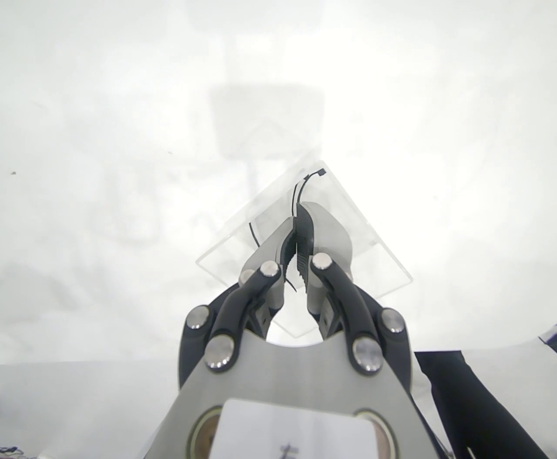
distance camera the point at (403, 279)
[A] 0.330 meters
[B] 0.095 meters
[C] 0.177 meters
[C]
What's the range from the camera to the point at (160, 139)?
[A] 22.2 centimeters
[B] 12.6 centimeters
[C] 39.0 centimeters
[B]
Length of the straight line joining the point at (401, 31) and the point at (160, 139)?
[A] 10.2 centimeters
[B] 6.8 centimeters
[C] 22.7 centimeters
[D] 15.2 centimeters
[D]
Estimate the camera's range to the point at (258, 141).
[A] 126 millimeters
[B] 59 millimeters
[A]
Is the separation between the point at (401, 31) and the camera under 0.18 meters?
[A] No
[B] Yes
[B]
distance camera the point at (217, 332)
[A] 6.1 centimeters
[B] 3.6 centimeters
[A]
